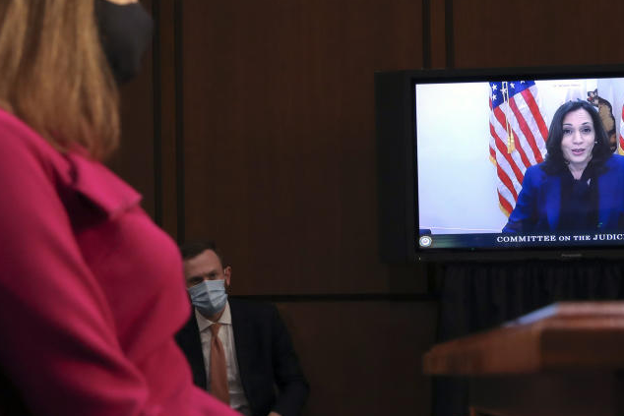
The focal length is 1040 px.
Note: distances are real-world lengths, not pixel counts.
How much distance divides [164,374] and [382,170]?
138 inches

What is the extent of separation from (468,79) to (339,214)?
2.87ft

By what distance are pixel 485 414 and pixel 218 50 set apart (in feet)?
12.3

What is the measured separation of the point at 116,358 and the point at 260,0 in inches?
164

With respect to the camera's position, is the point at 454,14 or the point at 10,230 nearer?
the point at 10,230

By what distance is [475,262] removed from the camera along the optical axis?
4.45 meters

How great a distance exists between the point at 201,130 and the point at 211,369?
1188 mm

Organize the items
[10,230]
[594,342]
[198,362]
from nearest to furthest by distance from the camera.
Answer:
1. [594,342]
2. [10,230]
3. [198,362]

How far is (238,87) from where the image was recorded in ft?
15.8

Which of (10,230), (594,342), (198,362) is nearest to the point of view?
(594,342)

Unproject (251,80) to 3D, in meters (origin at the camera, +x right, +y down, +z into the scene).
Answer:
(-0.28, -0.59, 4.81)

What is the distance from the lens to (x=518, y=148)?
438 centimetres

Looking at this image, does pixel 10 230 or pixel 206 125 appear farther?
pixel 206 125

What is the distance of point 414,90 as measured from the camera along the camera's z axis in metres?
4.38

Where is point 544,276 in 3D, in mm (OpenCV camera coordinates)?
(982, 291, 4395)

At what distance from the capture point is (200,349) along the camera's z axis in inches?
163

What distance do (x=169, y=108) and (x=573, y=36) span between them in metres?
1.86

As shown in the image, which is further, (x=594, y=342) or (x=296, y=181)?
(x=296, y=181)

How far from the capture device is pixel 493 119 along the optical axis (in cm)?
437

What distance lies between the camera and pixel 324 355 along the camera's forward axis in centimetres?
471

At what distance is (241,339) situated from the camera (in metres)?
4.23

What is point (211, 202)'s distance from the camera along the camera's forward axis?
480 cm

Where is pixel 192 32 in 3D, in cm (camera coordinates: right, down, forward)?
(-55, -81, 483)
